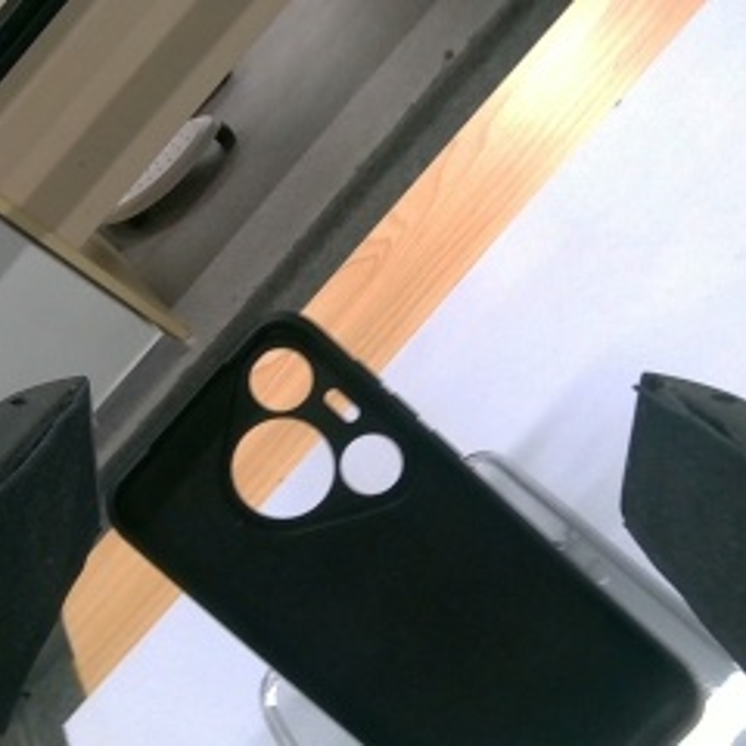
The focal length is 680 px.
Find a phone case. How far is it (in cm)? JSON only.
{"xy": [402, 595], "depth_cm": 19.2}
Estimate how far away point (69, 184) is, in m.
1.231
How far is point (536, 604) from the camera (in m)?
0.192
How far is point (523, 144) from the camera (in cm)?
36.5
